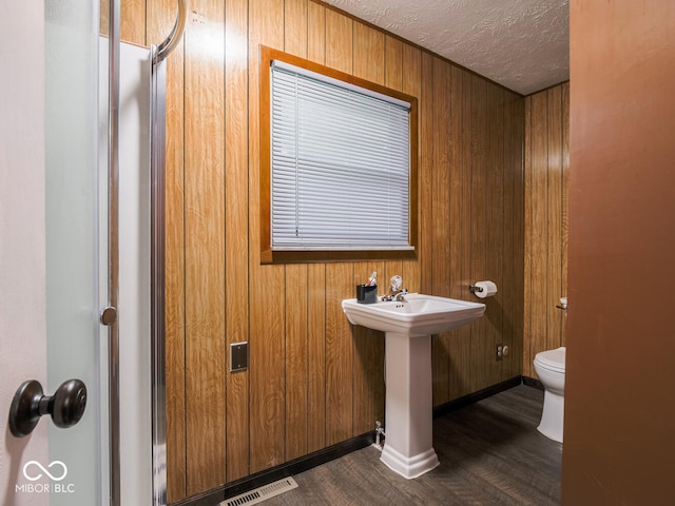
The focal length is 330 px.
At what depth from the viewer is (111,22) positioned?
0.81 metres

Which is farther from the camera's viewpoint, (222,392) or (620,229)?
(222,392)

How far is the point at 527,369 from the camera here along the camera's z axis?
9.87ft

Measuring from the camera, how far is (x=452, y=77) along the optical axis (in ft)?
8.11

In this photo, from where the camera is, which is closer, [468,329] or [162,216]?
[162,216]

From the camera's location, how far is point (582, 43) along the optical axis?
0.80 metres

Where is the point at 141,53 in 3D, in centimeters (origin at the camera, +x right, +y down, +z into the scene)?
(-71, -73, 121)

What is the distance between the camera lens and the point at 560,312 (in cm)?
282

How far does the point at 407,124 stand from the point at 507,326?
198cm

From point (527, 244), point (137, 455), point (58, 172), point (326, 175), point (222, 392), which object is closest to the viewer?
point (58, 172)

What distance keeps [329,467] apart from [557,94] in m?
3.35

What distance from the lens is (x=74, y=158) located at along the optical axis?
0.70 meters

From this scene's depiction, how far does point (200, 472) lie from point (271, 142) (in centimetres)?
163

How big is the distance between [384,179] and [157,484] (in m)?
1.91

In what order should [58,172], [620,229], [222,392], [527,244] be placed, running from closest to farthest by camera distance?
[58,172], [620,229], [222,392], [527,244]

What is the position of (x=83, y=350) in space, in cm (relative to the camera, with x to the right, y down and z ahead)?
(-57, 22, 75)

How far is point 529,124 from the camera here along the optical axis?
3023 millimetres

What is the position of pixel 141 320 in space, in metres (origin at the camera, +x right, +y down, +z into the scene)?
(-0.73, 0.25, 1.24)

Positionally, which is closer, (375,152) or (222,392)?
(222,392)

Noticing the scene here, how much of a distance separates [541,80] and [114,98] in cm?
313

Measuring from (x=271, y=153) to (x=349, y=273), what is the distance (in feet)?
2.67

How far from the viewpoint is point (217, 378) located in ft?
5.17

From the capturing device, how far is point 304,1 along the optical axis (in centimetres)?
181
